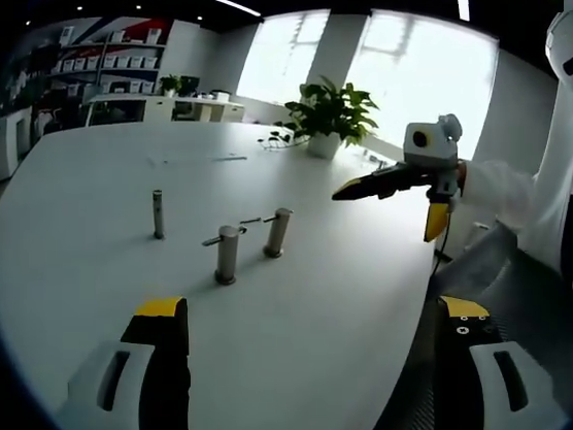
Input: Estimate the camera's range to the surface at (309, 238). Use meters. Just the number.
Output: 0.350
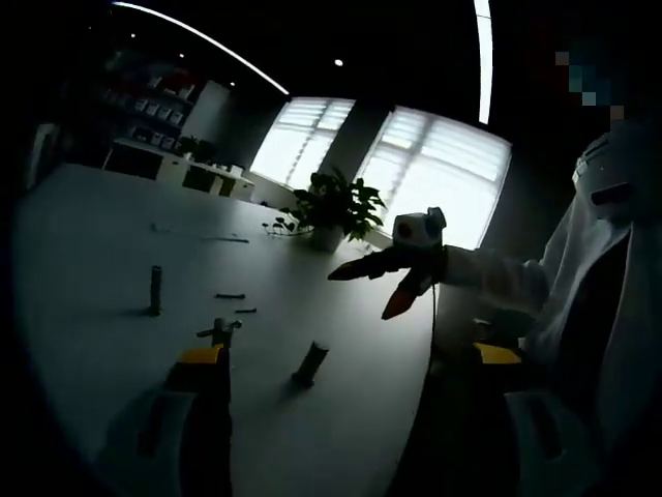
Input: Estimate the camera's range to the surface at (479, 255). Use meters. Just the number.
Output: 0.334
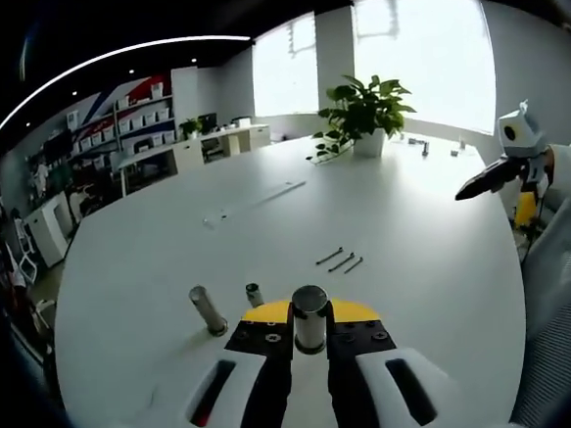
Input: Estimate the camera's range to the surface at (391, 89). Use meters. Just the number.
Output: 0.643
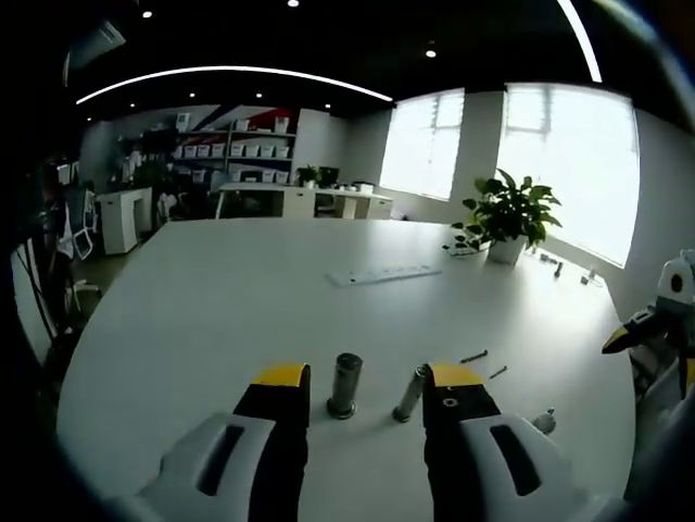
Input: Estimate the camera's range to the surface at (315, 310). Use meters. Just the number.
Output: 0.320
